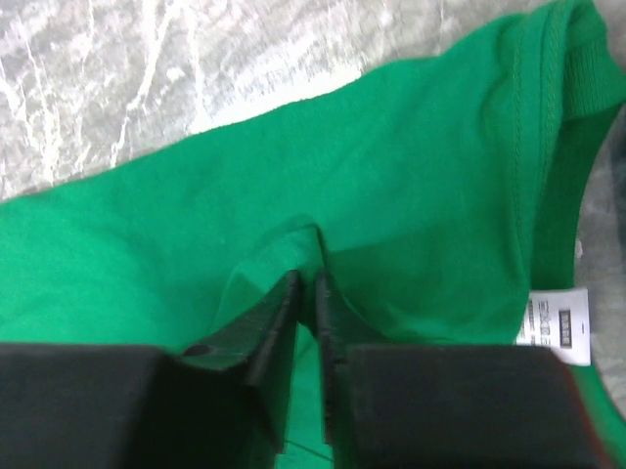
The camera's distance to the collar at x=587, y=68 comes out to 4.3 inches.
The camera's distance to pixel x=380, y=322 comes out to 6.3 inches.
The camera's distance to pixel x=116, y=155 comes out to 7.6 inches.
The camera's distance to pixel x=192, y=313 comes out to 7.9 inches.
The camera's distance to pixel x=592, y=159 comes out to 4.9 inches.
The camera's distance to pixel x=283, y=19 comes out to 5.6 inches.
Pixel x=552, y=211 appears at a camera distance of 5.2 inches.
